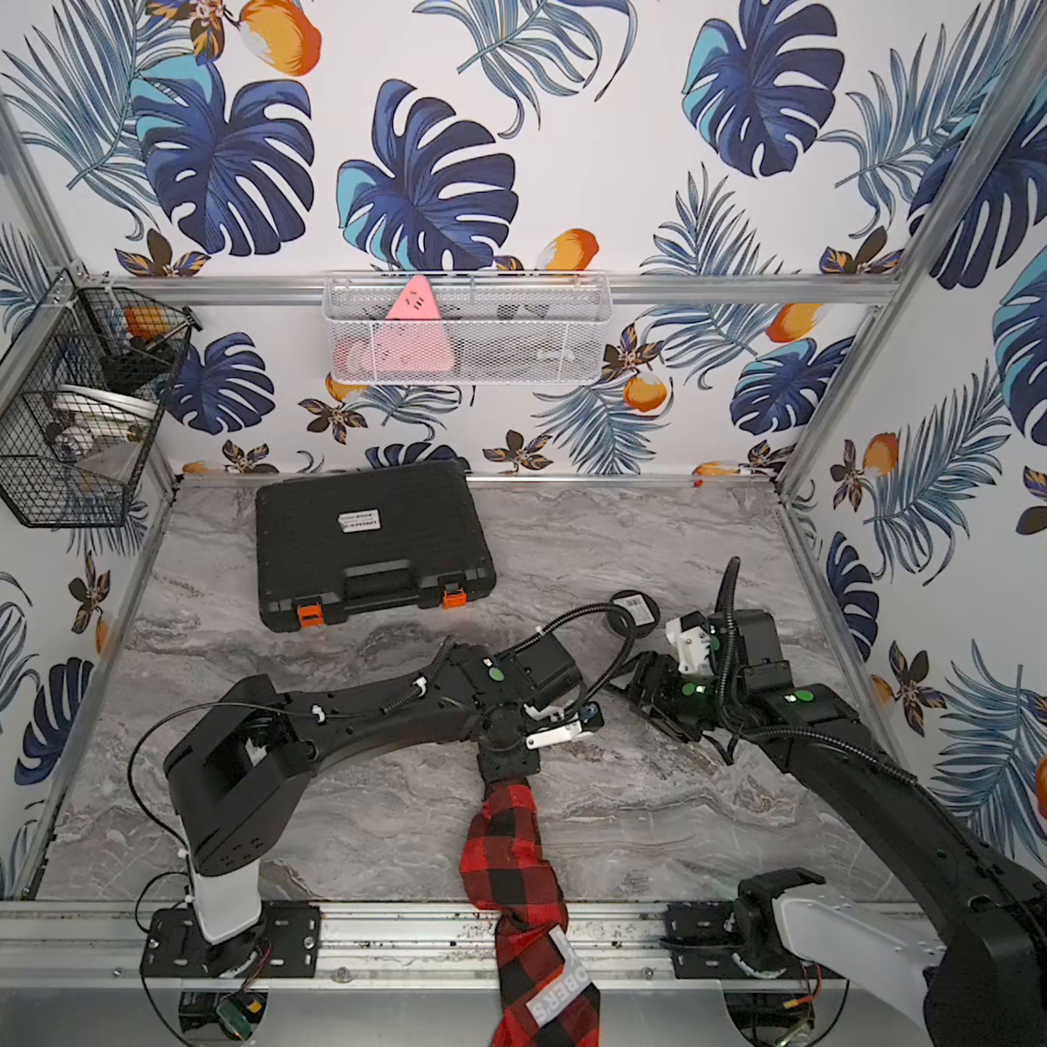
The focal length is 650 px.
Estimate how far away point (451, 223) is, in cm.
88.6
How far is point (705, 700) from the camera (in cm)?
71.4
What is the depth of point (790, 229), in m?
0.91
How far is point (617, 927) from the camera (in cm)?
77.3
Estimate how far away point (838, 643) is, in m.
1.05
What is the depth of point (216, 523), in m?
1.18
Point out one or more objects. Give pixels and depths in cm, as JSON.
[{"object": "black wire basket", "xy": [60, 434], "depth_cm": 85.3}, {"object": "black plastic tool case", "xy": [331, 548], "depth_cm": 108.2}, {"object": "pink triangle item", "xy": [413, 333], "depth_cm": 93.9}]
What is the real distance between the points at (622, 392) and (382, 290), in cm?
45.4
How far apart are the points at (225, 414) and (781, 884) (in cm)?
107.4
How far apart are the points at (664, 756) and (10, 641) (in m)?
0.88
